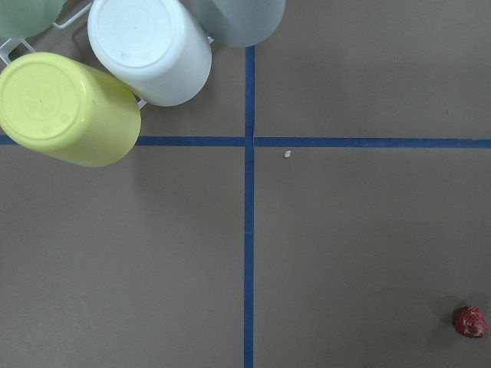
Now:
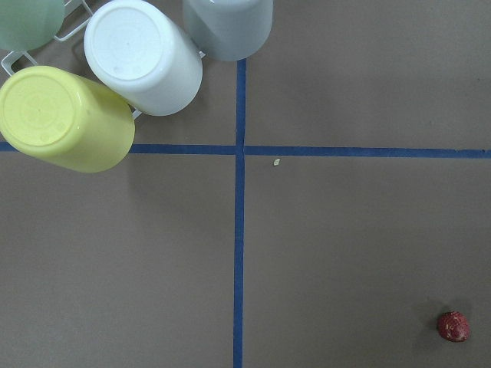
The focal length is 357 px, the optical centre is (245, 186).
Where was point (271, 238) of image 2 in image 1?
[283, 232]
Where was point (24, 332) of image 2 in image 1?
[29, 331]
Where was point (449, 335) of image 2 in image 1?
[466, 331]
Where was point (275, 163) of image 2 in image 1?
[286, 155]
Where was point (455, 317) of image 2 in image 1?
[472, 312]
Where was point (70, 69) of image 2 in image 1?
[72, 57]
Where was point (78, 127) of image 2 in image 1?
[83, 119]
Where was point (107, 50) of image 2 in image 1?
[112, 34]
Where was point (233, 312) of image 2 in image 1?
[244, 309]
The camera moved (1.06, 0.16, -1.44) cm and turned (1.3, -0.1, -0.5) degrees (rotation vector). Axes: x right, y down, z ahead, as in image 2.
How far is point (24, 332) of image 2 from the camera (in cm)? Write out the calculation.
Match in image 1: (29, 331)
Lens distortion: small
Corrected for the turn = (29, 331) rotated by (-1.3, 0.1, 0.5) degrees = (27, 338)
Parallax in y = 338 − 332 = 6 px, too small to triangulate
Depth by eye ≈ 37.5 cm
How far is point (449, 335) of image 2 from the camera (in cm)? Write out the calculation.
Match in image 1: (466, 331)
Lens distortion: small
Corrected for the turn = (466, 331) rotated by (-1.3, 0.1, 0.5) degrees = (468, 343)
Parallax in x = 468 − 449 = 19 px
Pixels from centre = 468 − 245 = 223 px
Depth = (focal length × move right − pixels from centre × move ahead) / parallax = (357 × 1.06 − 223 × (-1.44)) / 19 = (378.42 − (-321.12)) / 19 = 699.54 / 19 = 36.8 cm
